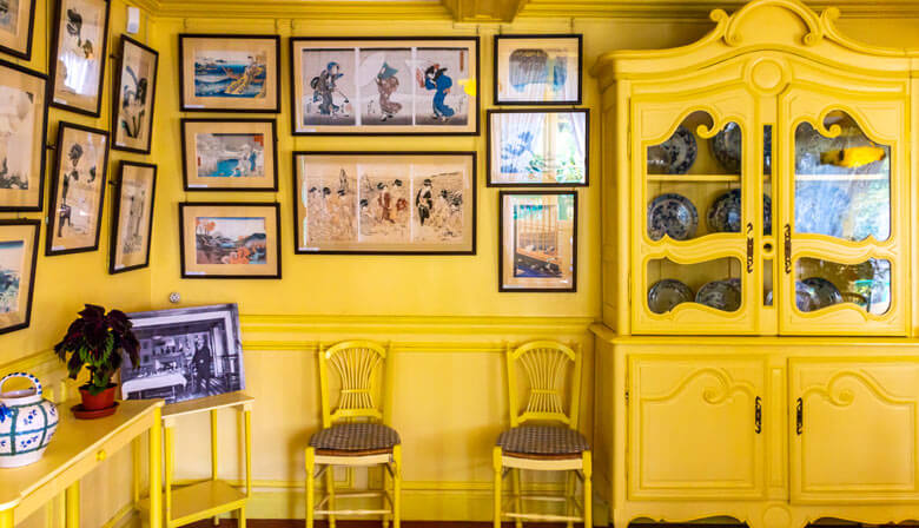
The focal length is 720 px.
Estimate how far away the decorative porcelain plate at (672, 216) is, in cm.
349.2
